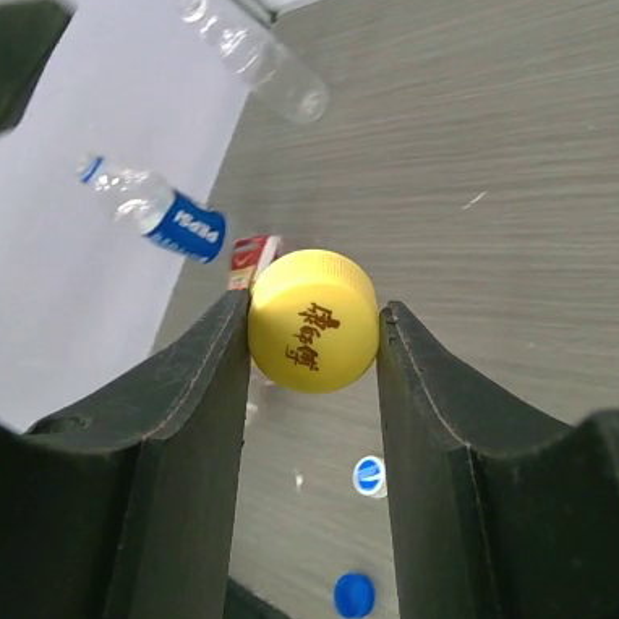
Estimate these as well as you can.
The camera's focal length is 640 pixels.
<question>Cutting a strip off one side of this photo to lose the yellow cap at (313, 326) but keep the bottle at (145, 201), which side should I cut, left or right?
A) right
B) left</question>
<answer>A) right</answer>
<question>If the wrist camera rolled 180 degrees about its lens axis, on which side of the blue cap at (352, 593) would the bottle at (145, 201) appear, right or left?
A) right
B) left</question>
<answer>A) right</answer>
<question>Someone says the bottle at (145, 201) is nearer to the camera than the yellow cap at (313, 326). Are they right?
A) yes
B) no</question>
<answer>B) no</answer>
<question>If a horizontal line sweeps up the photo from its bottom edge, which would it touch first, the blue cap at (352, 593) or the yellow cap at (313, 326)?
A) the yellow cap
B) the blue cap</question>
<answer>B) the blue cap</answer>
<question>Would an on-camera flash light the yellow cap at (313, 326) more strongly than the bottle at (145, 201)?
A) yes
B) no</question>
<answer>A) yes</answer>
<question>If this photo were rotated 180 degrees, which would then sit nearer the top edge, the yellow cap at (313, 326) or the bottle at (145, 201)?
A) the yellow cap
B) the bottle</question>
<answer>A) the yellow cap</answer>
